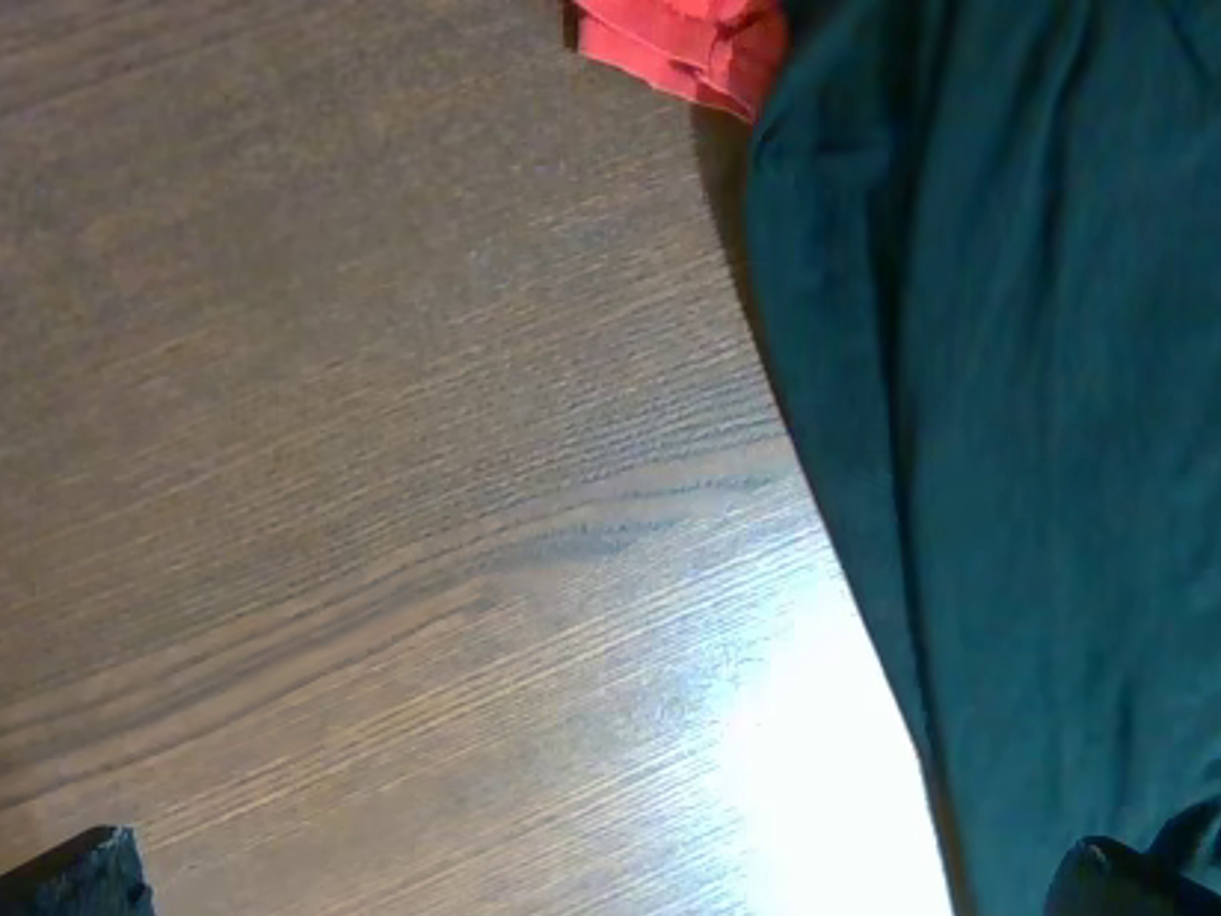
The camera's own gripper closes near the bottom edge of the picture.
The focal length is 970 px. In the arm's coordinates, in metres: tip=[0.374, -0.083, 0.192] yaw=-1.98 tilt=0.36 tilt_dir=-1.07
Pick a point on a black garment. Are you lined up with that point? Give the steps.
Black garment: at (1207, 665)
Spot straight below the gripper: (446, 551)
Error right in the picture ~ 0.263 m
Error up in the picture ~ -0.047 m
Picture right, in the arm's axes = (cos(yaw), sin(yaw)) = (cos(-1.98), sin(-1.98)) = (-0.398, -0.917)
Picture up, in the arm's axes = (-sin(yaw), cos(yaw)) = (0.917, -0.398)
Move = error right * picture right + error up * picture up = 0.263 * (-0.398, -0.917) + (-0.047) * (0.917, -0.398) = (-0.148, -0.222) m
New position = tip + move = (0.374, -0.083) + (-0.148, -0.222) = (0.226, -0.305) m
Distance to move = sqrt((-0.148)**2 + (-0.222)**2) = 0.267 m
Lined up (within 0.02 m)? 0.267 >= 0.02, so no
